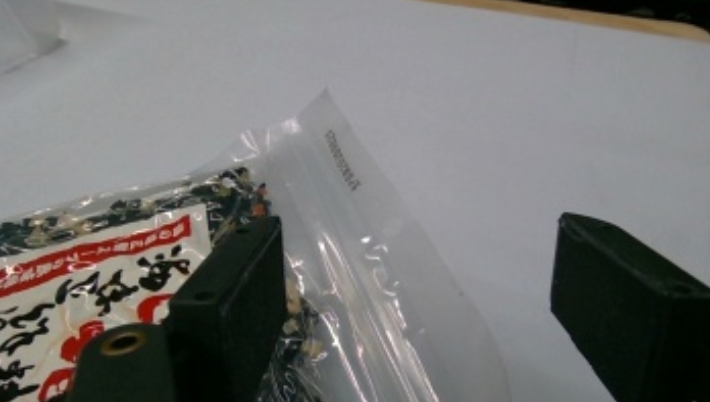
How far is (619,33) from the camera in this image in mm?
312

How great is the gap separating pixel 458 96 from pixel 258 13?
21.1 centimetres

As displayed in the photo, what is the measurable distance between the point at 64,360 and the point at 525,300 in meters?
0.16

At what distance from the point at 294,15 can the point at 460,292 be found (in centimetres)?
30.2

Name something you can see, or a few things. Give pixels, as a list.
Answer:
- bag (288, 276)

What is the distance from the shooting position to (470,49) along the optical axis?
1.024 feet

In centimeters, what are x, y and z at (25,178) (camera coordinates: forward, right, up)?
(25.1, -17.8, 1.2)

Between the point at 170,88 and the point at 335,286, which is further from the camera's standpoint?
the point at 170,88

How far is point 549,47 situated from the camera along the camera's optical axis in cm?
30.6

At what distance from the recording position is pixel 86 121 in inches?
11.32

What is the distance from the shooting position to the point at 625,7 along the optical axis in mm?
1765

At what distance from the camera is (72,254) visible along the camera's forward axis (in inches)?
6.97

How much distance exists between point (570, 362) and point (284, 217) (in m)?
0.12

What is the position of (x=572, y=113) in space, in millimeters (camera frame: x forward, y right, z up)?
(250, 126, 51)

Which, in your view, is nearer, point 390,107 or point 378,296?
point 378,296

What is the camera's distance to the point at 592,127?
239 millimetres

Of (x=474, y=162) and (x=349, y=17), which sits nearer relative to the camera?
(x=474, y=162)

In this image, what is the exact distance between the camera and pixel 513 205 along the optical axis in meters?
0.20
